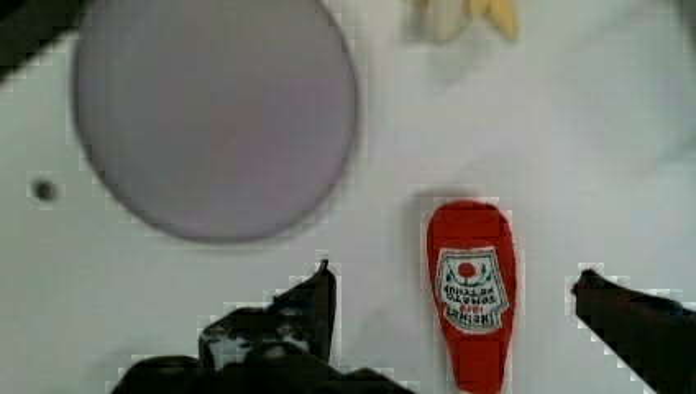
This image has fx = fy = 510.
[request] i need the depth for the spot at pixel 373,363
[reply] 0.436 m.
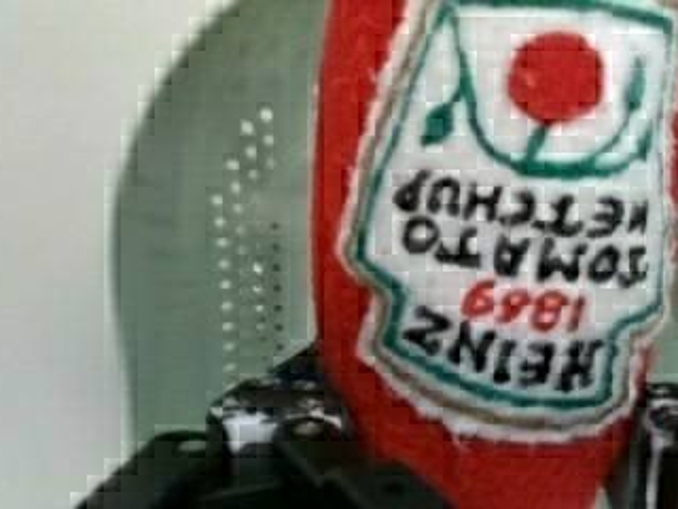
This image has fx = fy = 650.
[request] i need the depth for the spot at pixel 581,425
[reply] 0.121 m.
